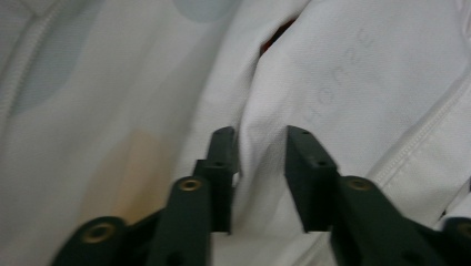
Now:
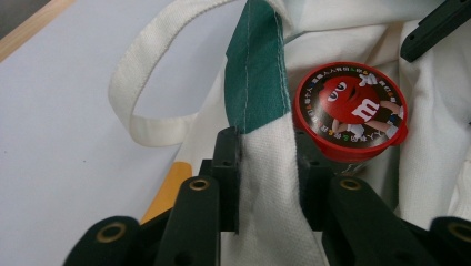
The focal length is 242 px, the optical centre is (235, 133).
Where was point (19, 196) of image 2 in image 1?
out of view
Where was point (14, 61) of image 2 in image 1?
out of view
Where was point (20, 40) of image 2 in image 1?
out of view
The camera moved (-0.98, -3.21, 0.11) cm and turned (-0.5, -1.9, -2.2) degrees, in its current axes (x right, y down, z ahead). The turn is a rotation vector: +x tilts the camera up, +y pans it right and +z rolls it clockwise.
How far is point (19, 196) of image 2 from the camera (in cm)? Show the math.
Match in image 1: out of view, so can't triangulate
Depth ≈ 22.0 cm
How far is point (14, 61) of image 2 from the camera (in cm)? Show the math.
Match in image 1: out of view, so can't triangulate
Depth ≈ 30.1 cm
